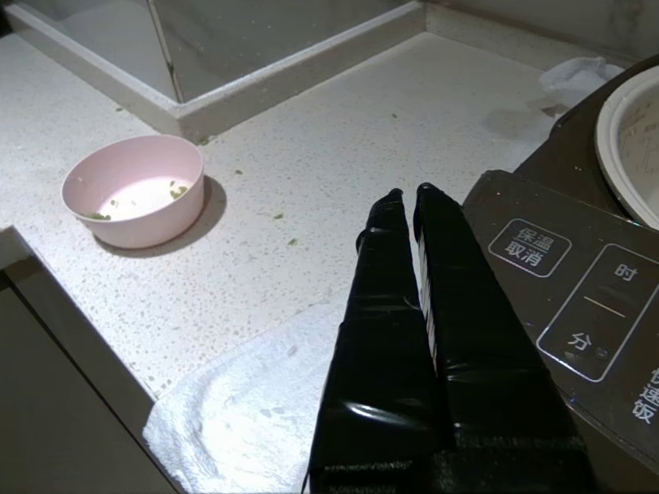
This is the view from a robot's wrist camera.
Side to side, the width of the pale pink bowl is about 11.9 cm.
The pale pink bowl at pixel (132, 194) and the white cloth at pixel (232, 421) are 28.6 cm apart.
